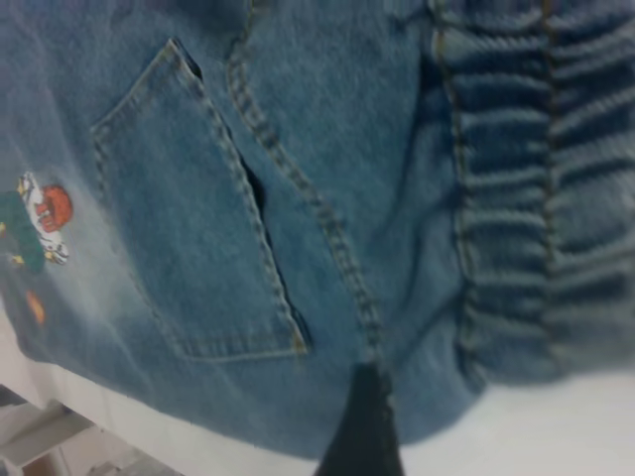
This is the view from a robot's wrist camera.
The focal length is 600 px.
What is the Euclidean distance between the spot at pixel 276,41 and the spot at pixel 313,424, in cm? Around 15 cm, point to point.
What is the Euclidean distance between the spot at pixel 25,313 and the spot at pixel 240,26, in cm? Around 40 cm, point to point.
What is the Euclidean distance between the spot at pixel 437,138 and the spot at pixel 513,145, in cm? Around 2 cm, point to point.
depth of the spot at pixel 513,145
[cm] Approximately 13 cm.
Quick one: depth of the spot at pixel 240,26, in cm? That's 19 cm.
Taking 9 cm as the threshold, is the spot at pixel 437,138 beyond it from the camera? Yep
